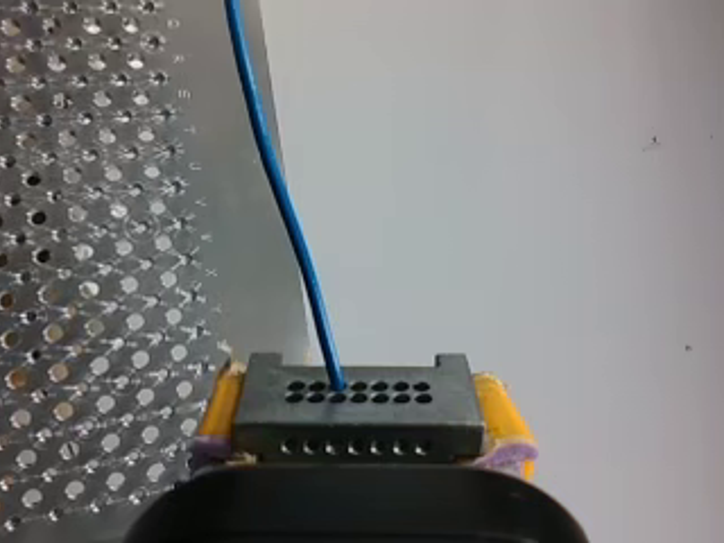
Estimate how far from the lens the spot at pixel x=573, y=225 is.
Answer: about 45.3 cm
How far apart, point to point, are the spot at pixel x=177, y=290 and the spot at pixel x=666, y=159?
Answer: about 34.6 cm
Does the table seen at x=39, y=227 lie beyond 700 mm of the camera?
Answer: no
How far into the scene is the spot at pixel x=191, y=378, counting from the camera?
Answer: about 36.5 cm
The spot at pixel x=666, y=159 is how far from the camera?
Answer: about 48.5 cm
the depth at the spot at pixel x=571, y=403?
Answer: about 44.0 cm
